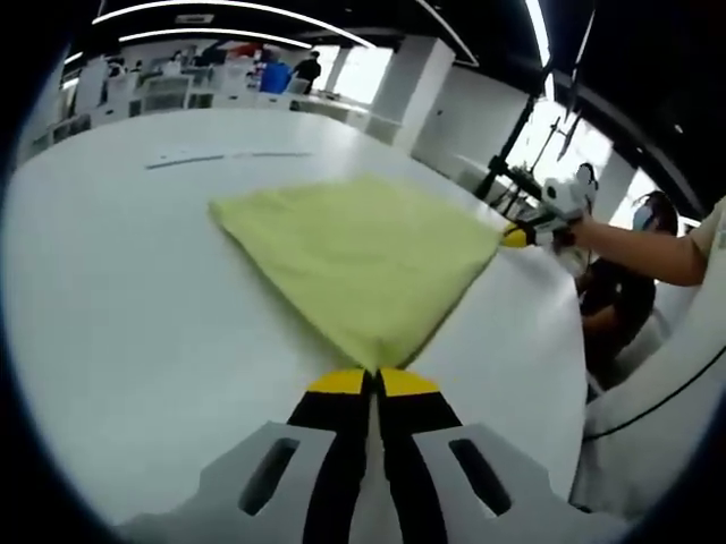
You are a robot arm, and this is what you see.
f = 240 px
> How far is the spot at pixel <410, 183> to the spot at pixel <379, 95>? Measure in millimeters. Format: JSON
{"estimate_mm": 4151}
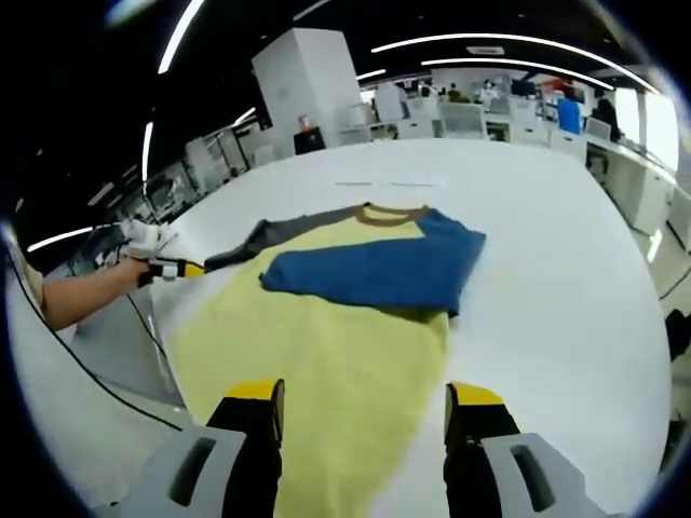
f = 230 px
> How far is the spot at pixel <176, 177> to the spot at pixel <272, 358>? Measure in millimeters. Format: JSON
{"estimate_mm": 5918}
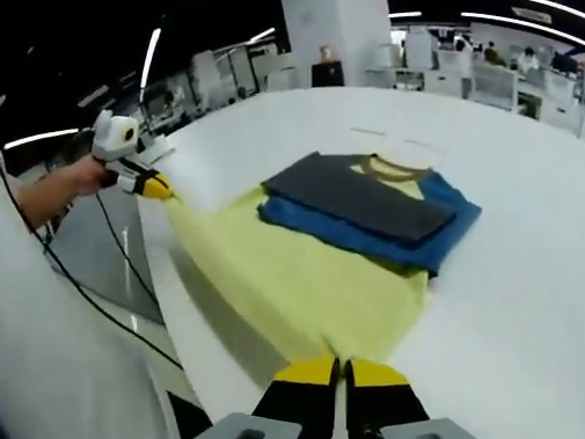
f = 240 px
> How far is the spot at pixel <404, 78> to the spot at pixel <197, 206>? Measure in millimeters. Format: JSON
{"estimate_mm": 2628}
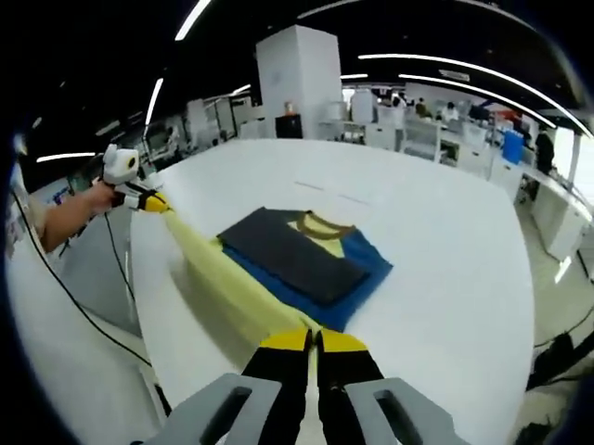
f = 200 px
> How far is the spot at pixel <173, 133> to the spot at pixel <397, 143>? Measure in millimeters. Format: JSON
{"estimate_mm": 5151}
